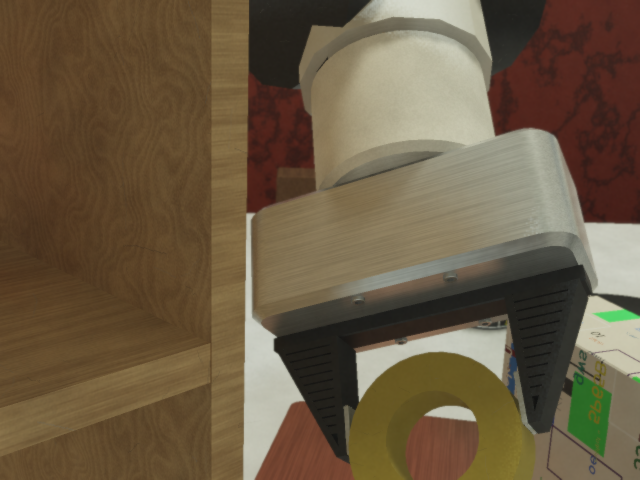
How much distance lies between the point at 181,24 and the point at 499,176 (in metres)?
0.122

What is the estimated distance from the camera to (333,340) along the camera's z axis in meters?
0.305

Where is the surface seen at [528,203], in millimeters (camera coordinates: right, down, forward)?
(68, -12, 272)

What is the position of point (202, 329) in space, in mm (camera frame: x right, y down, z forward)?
(-33, 25, 230)

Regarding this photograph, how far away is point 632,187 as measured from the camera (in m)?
4.069

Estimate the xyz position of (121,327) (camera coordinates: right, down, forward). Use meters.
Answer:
(-0.057, 0.025, 0.237)

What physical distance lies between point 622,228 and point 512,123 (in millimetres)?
2550

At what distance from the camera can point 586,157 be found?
3.902 meters

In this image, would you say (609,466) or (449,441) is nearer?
(609,466)

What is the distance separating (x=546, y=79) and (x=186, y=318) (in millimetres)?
3687

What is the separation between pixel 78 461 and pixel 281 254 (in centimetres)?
10.5

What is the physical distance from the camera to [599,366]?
0.383m

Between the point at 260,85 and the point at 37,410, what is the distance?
9.955 ft

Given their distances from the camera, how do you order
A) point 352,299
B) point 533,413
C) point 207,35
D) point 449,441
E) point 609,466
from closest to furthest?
point 207,35 → point 533,413 → point 352,299 → point 609,466 → point 449,441

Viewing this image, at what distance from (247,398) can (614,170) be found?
145.25 inches

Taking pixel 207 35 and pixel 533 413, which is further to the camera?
pixel 533 413

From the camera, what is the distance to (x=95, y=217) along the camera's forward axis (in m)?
0.263

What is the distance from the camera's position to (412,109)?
0.996 feet

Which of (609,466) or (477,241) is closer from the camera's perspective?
(477,241)

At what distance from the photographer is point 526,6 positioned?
38.1 centimetres

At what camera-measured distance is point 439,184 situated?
29.0 cm

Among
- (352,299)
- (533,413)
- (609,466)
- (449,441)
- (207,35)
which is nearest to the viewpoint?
(207,35)

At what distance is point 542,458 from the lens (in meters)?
0.429
